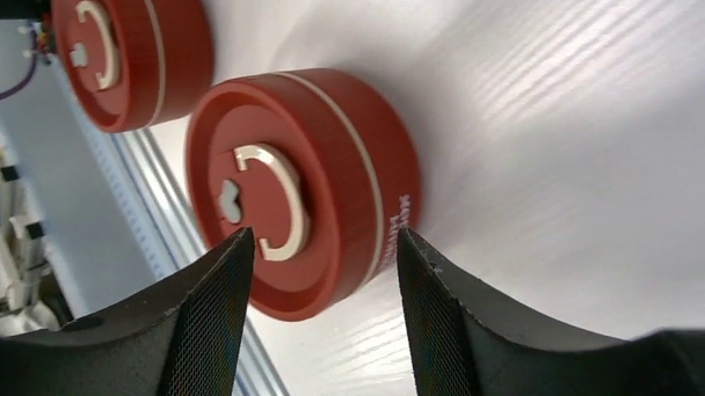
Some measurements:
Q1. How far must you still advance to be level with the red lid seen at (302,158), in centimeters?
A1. 4.2

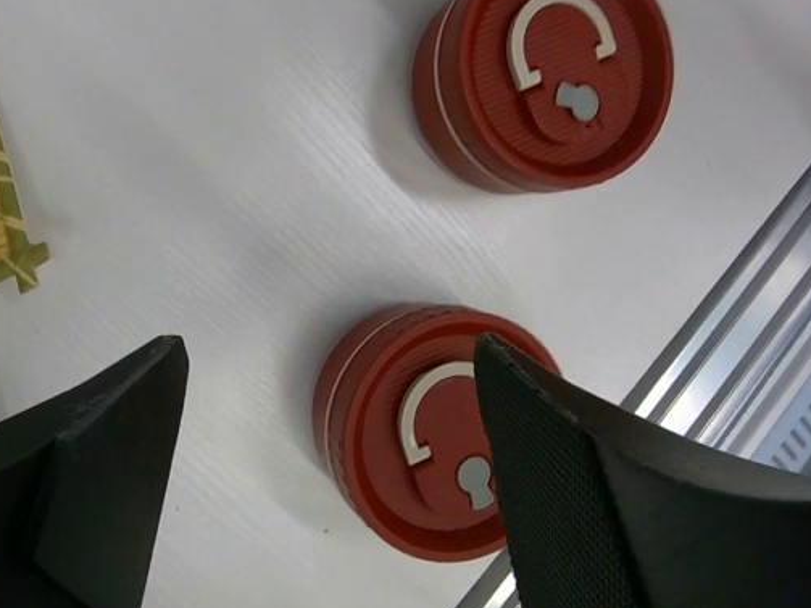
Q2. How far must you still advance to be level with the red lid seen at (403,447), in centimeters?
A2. 3.9

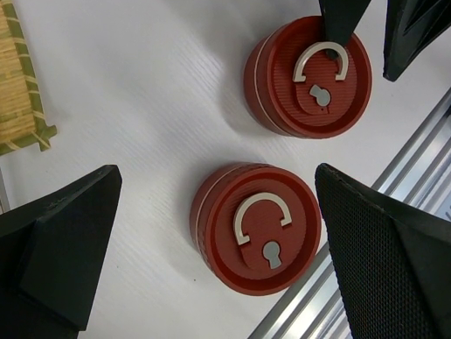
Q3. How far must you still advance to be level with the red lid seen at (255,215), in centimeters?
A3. 5.5

